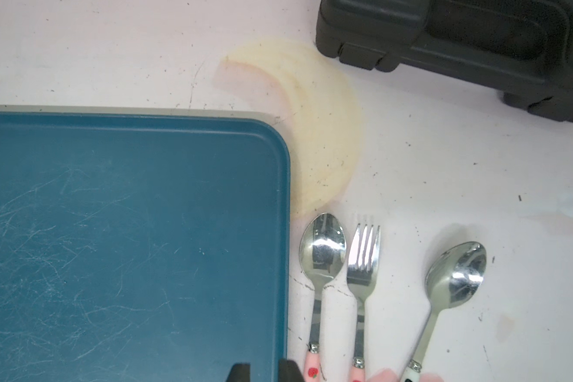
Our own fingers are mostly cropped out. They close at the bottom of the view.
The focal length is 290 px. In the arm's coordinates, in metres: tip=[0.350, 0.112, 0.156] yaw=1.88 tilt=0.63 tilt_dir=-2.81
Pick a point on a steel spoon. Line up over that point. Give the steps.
Steel spoon: pixel (457, 272)
Where the gripper would land: (265, 313)
Offset right in the image ≈ 0.143 m
Offset up in the image ≈ 0.031 m
Image right, in the arm's axes = (cos(yaw), sin(yaw)) = (cos(1.88), sin(1.88)) = (-0.304, 0.953)
Image up, in the arm's axes = (-sin(yaw), cos(yaw)) = (-0.953, -0.304)
Move = offset right × image right + offset up × image up = 0.143 × (-0.304, 0.953) + 0.031 × (-0.953, -0.304) = (-0.073, 0.127) m
New position = tip + move = (0.350, 0.112) + (-0.073, 0.127) = (0.277, 0.239) m
Distance to move = √((-0.073)² + 0.127²) = 0.146 m
Lined up before moving (within 0.02 m)? 0.146 ≥ 0.02, so no
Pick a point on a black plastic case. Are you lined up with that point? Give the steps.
Black plastic case: pixel (561, 31)
Where the gripper would land: (265, 313)
Offset right in the image ≈ 0.202 m
Offset up in the image ≈ 0.181 m
Image right, in the arm's axes = (cos(yaw), sin(yaw)) = (cos(1.88), sin(1.88)) = (-0.304, 0.953)
Image up, in the arm's axes = (-sin(yaw), cos(yaw)) = (-0.953, -0.304)
Move = offset right × image right + offset up × image up = 0.202 × (-0.304, 0.953) + 0.181 × (-0.953, -0.304) = (-0.234, 0.137) m
New position = tip + move = (0.350, 0.112) + (-0.234, 0.137) = (0.116, 0.249) m
Distance to move = √((-0.234)² + 0.137²) = 0.271 m
Lined up (within 0.02 m)? 0.271 ≥ 0.02, so no
